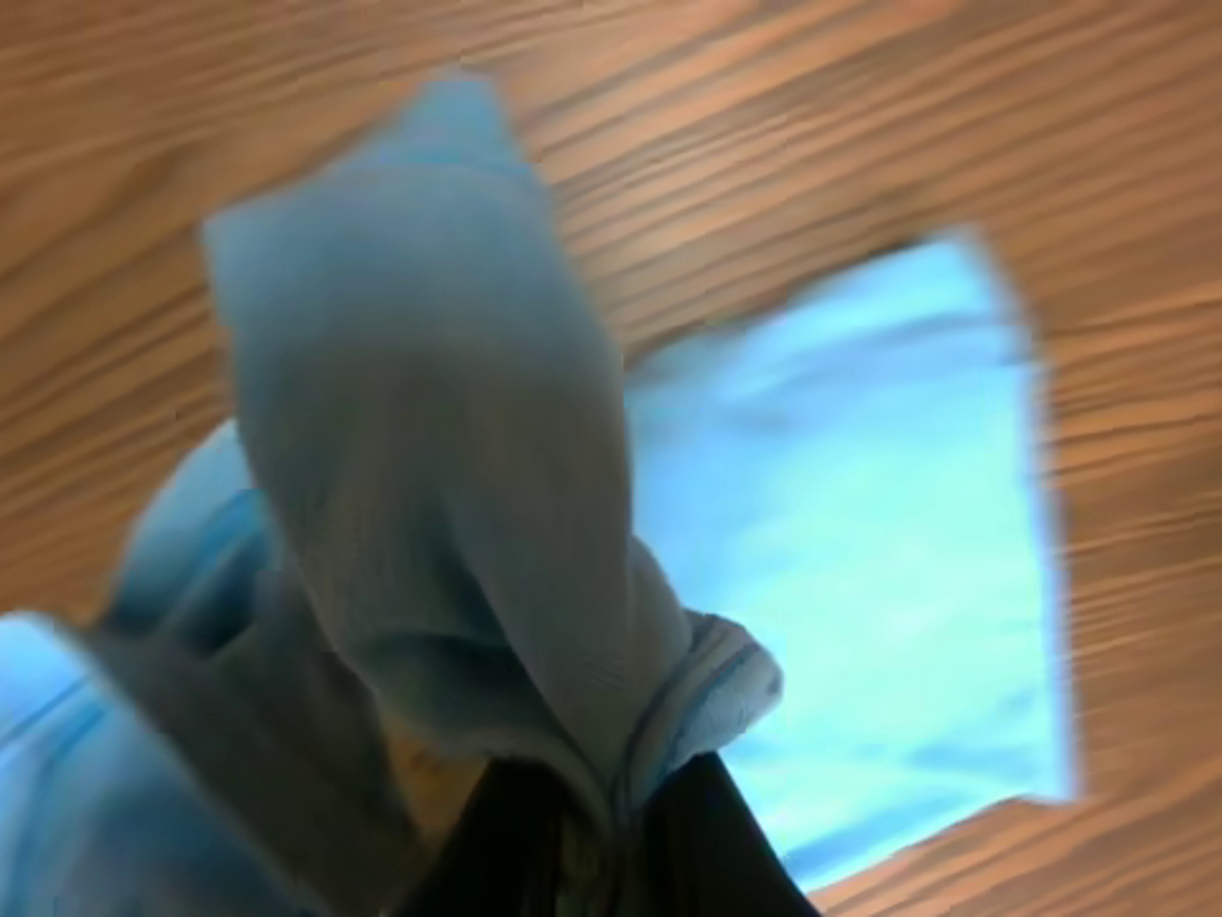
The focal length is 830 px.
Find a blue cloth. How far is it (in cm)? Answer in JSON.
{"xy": [846, 513], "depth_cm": 26.3}
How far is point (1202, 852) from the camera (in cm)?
29.5
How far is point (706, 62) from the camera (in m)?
0.238
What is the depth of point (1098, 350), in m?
0.263
